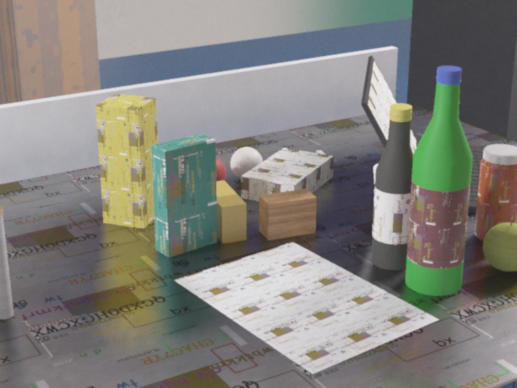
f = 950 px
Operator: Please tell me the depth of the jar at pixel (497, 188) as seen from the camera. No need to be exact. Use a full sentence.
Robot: The depth of the jar at pixel (497, 188) is 1.4 metres.
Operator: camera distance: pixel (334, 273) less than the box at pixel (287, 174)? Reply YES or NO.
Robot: YES
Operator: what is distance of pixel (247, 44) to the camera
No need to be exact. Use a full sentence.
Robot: The photo places pixel (247, 44) at a depth of 6.5 metres.
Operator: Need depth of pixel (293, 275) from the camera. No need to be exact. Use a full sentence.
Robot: The camera sees pixel (293, 275) at a depth of 1.3 metres.
